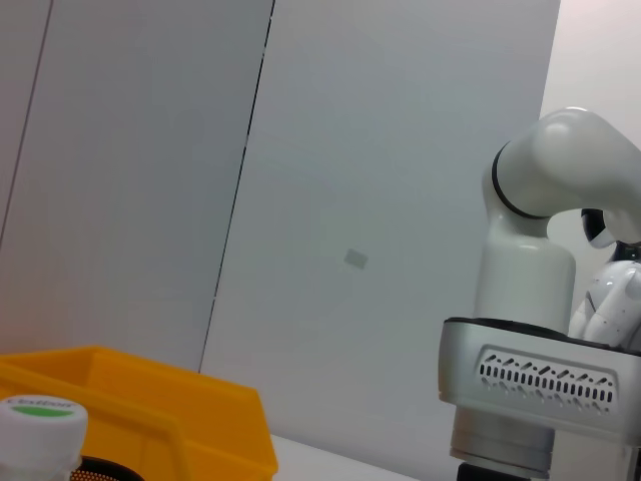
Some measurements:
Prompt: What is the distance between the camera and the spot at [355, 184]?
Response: 84.8 centimetres

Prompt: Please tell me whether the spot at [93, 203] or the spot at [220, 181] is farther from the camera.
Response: the spot at [220, 181]

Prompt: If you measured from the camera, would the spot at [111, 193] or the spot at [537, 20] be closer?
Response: the spot at [111, 193]

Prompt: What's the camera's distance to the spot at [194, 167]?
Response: 77.1 centimetres

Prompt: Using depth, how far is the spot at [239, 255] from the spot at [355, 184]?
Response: 19.4 centimetres

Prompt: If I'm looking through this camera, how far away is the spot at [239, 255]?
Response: 87.9 centimetres

